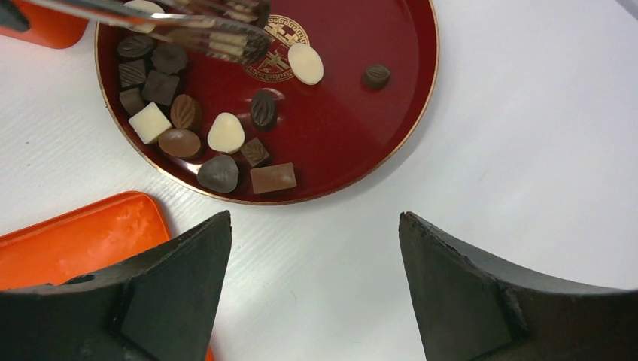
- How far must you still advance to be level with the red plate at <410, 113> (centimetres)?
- 15.3 centimetres
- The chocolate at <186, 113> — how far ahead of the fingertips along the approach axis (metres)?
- 0.141 metres
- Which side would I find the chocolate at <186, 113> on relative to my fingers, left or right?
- Left
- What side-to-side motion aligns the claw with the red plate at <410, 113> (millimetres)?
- Right by 86 millimetres
